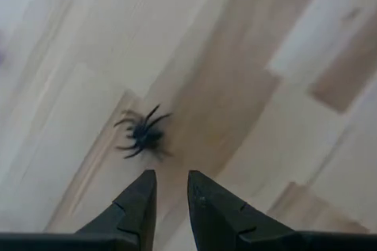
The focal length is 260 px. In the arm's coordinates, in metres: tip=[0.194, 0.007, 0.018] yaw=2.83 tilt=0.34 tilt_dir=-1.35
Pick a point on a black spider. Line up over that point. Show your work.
Black spider: pixel (142, 135)
Where the gripper would land: (180, 170)
Gap right in the picture: about -0.021 m
Gap up in the picture: about 0.020 m
Picture right, in the arm's axes = (cos(yaw), sin(yaw)) = (cos(2.83), sin(2.83)) = (-0.952, 0.307)
Picture up, in the arm's axes = (-sin(yaw), cos(yaw)) = (-0.307, -0.952)
Move = gap right * picture right + gap up * picture up = -0.021 * (-0.952, 0.307) + 0.020 * (-0.307, -0.952) = (0.014, -0.025) m
Target = tip + move = (0.194, 0.007) + (0.014, -0.025) = (0.208, -0.018) m
Distance to move = sqrt(0.014^2 + (-0.025)^2) = 0.029 m
Already lined up (within 0.02 m)? 0.029 >= 0.02, so no
